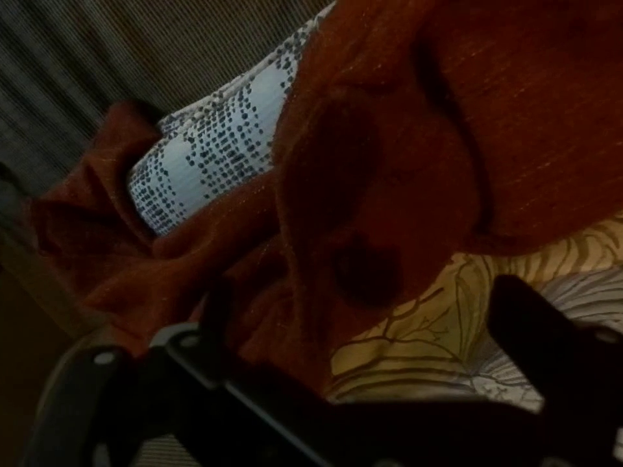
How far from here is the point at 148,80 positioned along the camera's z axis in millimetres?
550

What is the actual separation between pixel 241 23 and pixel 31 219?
0.341 metres

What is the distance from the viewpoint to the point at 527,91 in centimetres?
29.2

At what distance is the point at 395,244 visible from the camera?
334 millimetres

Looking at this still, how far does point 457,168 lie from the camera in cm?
32.6

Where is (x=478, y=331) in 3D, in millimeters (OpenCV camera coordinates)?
(114, 68, 337)

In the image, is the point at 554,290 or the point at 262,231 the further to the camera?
the point at 262,231

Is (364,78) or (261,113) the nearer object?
(364,78)

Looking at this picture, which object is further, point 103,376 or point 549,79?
point 549,79

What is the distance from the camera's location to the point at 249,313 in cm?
40.6

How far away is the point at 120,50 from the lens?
1.749 ft

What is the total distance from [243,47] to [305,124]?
24.6 centimetres

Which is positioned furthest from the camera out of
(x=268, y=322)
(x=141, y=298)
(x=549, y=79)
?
(x=141, y=298)

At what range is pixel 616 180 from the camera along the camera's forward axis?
0.297 m

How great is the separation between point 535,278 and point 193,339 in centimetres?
31.1

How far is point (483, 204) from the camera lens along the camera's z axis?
0.333 metres

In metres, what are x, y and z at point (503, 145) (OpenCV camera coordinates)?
(0.118, -0.054, 0.305)

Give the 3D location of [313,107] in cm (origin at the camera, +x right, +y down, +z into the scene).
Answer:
(0.1, -8.4, 32.0)

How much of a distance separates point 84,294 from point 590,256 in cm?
52.4

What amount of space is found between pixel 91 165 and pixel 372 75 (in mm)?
361

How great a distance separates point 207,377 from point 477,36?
0.267 m

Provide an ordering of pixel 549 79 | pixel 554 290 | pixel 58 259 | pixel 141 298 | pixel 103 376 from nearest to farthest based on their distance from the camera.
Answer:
1. pixel 103 376
2. pixel 549 79
3. pixel 554 290
4. pixel 141 298
5. pixel 58 259

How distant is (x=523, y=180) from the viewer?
31.1cm
